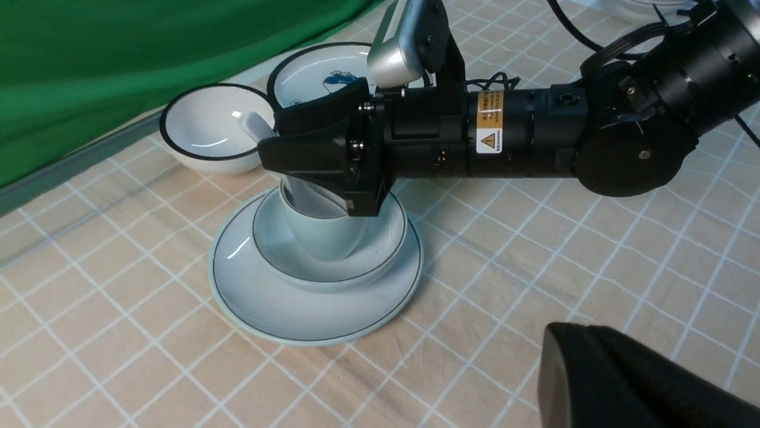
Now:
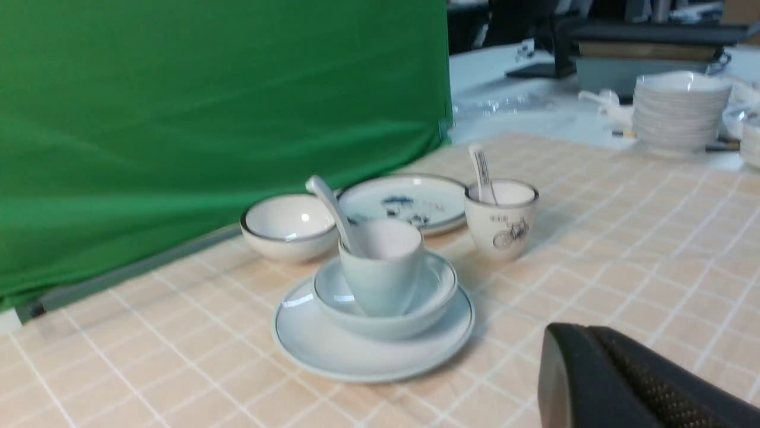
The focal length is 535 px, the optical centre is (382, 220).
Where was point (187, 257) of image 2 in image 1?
[103, 160]
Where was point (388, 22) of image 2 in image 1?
out of view
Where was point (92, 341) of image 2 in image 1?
[10, 284]
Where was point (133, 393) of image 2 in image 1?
[66, 354]
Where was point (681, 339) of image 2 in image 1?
[621, 279]
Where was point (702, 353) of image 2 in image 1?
[640, 298]
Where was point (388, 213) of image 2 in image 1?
hidden
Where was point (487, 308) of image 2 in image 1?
[435, 239]
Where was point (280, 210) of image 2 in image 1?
[205, 107]
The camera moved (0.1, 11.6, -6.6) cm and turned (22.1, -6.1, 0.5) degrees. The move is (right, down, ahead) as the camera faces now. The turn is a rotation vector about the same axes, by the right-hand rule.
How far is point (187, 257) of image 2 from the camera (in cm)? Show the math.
Match in image 1: (103, 160)
Lens distortion: small
With the camera's turn undone = (103, 160) rotated by (-22.1, 6.1, -0.5) degrees = (165, 371)
Parallax in y = 371 − 257 = 114 px
Pixels from centre = 371 − 220 = 151 px
Depth = (focal length × move down − pixels from centre × move ahead) / parallax = (535 × 11.6 − 151 × (-6.6)) / 114 = (6206 − (-996.6)) / 114 = 7202.6 / 114 = 63.2 cm
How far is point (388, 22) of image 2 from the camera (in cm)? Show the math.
Match in image 1: out of view, so can't triangulate
Depth by eye ≈ 79.4 cm
